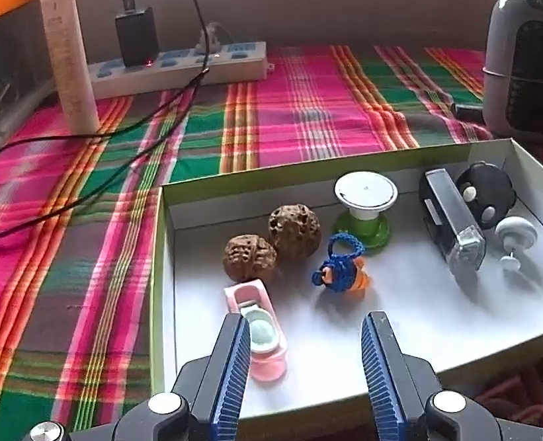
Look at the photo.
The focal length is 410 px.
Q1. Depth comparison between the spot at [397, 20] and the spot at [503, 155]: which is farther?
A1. The spot at [397, 20] is further away.

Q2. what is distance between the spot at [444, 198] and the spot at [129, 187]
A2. Straight line: 220 mm.

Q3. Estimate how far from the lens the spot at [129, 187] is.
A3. I'd estimate 295 mm.

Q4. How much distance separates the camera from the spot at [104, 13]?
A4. It's about 519 mm away.

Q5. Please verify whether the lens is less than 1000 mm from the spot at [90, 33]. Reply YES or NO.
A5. YES

